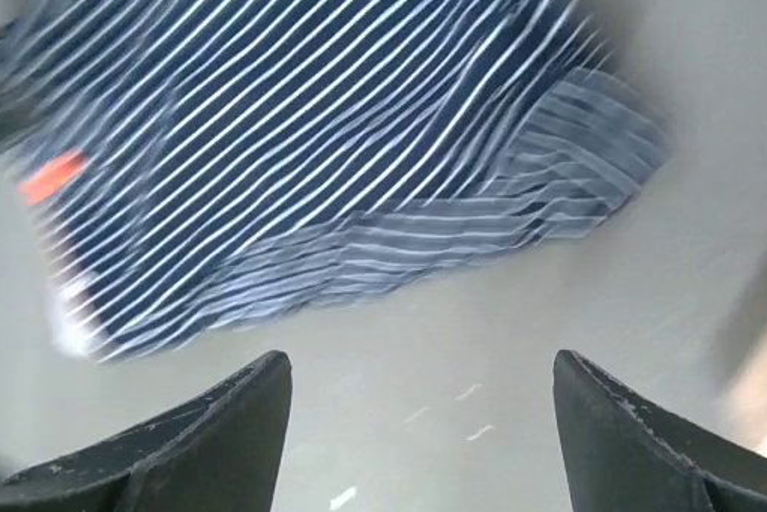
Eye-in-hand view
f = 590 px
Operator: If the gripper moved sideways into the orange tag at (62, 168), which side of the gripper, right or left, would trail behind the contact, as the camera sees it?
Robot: Right.
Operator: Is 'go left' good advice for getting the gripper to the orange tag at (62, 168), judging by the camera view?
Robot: Yes.
